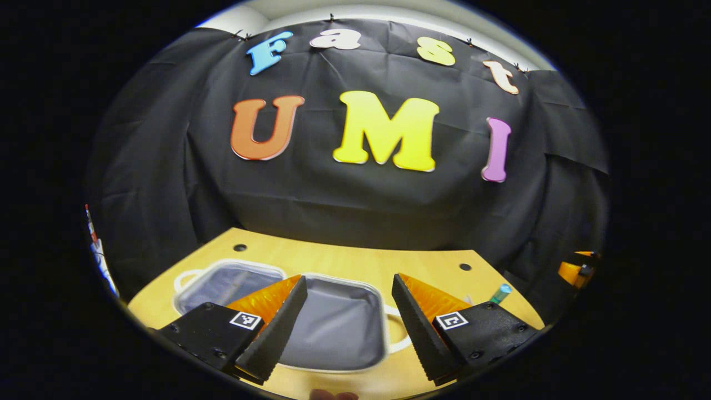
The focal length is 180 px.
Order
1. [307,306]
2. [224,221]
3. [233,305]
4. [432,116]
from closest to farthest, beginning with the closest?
[233,305] → [307,306] → [432,116] → [224,221]

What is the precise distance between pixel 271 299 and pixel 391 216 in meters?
0.520

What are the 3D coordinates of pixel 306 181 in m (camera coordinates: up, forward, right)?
(0.074, 0.559, -0.158)

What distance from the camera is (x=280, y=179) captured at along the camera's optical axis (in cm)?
56.0

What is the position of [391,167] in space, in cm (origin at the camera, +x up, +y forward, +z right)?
(12.2, 53.2, 11.7)

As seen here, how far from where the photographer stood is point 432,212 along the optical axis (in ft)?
1.873

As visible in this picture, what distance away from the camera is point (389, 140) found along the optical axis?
19.78 inches

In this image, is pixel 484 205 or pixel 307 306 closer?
pixel 307 306

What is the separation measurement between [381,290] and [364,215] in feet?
0.914

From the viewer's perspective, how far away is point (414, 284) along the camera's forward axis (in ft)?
0.375

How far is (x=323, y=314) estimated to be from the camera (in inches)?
12.18

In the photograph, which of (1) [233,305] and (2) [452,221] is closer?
(1) [233,305]

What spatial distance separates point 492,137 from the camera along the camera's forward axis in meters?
0.472

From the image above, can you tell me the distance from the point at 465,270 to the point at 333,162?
63.4cm

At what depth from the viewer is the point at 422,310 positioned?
0.259ft

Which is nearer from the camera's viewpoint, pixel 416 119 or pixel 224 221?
pixel 416 119

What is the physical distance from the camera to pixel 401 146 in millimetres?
507

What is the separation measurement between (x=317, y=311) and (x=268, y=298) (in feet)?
0.992

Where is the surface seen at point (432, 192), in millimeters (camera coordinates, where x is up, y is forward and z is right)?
(35, 549, 263)

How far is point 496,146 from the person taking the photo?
18.94 inches

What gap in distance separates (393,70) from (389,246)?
2.340ft

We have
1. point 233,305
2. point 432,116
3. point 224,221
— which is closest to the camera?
point 233,305

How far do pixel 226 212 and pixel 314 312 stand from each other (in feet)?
1.989
